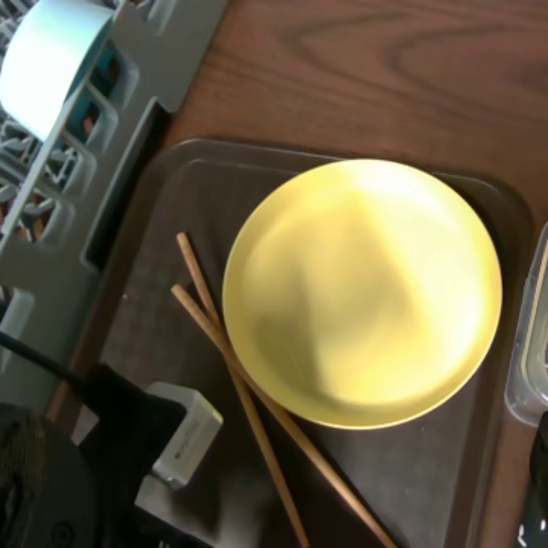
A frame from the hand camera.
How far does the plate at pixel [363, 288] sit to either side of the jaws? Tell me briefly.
About 55 millimetres to the right.
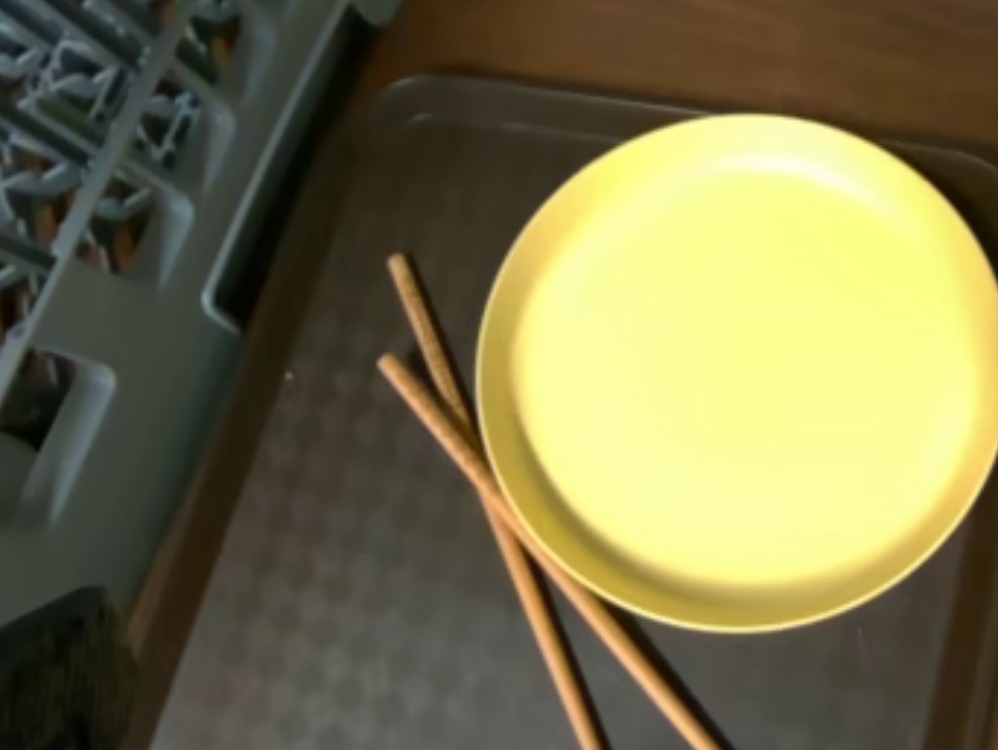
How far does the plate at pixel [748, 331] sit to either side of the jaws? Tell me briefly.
About 58 millimetres to the right.
